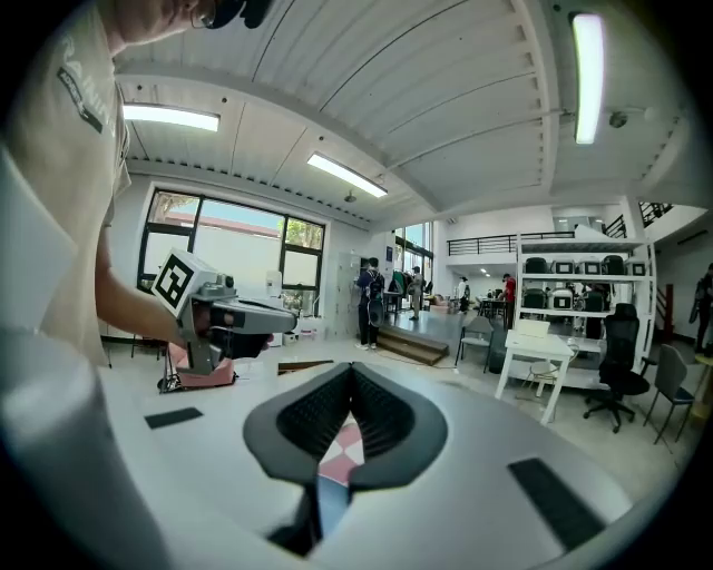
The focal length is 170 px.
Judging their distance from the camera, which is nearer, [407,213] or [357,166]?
[357,166]

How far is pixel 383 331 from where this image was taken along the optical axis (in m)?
3.610

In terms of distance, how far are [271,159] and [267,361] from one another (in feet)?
9.797

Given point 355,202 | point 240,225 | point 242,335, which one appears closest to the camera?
point 242,335

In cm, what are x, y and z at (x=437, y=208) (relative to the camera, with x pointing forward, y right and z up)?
(284.1, 156.7, 136.8)

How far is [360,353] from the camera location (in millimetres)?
2875

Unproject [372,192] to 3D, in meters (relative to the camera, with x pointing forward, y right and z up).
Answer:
(2.237, 0.265, 1.279)

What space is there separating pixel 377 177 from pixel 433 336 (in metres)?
3.152

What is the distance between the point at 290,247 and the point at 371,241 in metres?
2.170

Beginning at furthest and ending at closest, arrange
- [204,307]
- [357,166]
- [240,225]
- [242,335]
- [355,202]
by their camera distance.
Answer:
[355,202], [240,225], [357,166], [242,335], [204,307]

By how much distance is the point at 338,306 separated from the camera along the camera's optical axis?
337.2cm

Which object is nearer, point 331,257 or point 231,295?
point 231,295

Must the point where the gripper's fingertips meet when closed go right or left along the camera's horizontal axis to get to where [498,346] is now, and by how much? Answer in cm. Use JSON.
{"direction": "right", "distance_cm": 225.5}

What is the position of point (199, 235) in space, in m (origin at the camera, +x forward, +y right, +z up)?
(2.359, -2.796, 0.830)

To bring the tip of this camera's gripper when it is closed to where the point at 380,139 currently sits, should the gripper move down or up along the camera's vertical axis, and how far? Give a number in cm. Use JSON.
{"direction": "up", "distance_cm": 174.2}

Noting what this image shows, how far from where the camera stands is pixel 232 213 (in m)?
2.667

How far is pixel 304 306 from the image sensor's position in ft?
12.246

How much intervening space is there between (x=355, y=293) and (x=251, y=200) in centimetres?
276.3

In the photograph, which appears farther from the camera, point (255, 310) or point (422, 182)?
point (422, 182)

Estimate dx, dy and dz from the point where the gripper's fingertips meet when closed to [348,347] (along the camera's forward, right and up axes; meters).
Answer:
(2.996, -0.109, -1.234)

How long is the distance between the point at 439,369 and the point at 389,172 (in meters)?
2.914

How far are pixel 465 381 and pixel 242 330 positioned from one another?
2632mm

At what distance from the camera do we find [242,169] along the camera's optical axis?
2.110 m

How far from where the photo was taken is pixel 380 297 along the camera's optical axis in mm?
2987

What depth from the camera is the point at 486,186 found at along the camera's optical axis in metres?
2.093

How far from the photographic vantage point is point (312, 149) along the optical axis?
1.837 meters

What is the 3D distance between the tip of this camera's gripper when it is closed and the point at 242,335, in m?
0.186
